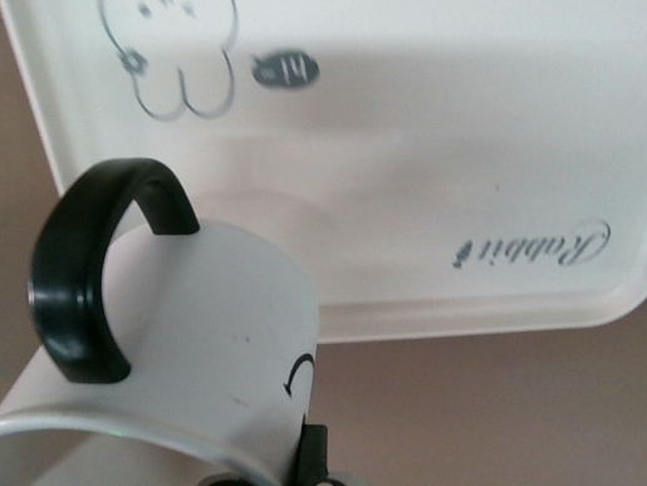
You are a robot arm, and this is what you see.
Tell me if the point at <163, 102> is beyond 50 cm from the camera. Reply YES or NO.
NO.
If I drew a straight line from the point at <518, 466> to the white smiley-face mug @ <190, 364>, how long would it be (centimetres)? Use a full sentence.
As the crow flies, the point at <518, 466> to the white smiley-face mug @ <190, 364> is 32.0 cm.
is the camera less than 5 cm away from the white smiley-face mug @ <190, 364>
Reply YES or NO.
NO.
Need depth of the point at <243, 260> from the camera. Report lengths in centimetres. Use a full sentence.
From the viewpoint of this photo, the point at <243, 260> is 15.7 cm away.
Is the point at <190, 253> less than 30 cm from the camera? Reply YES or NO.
YES.
